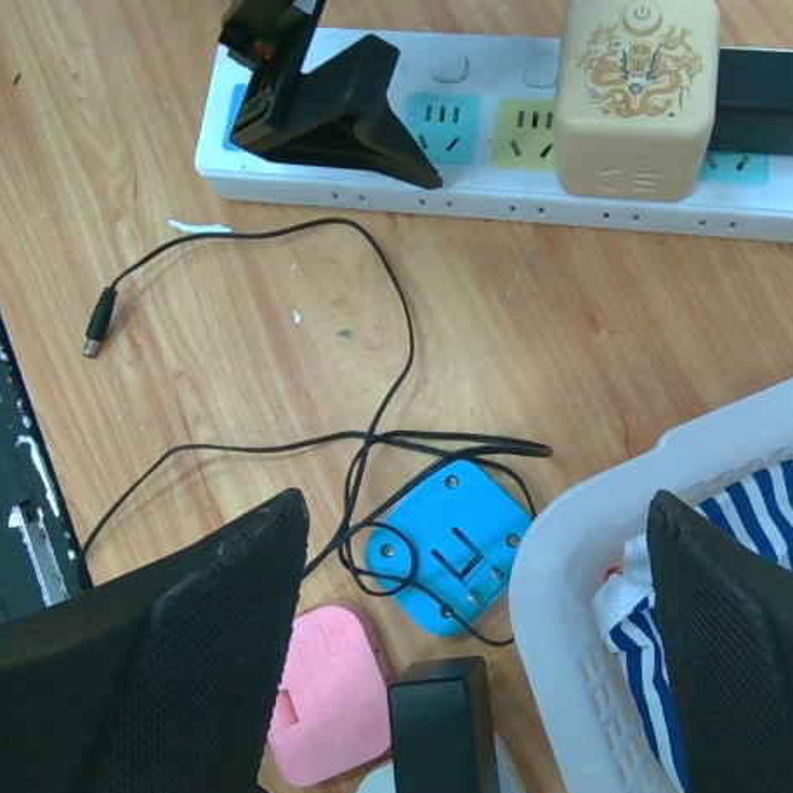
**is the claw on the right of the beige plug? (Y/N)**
N.

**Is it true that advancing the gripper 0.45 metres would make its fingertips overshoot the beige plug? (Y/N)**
Y.

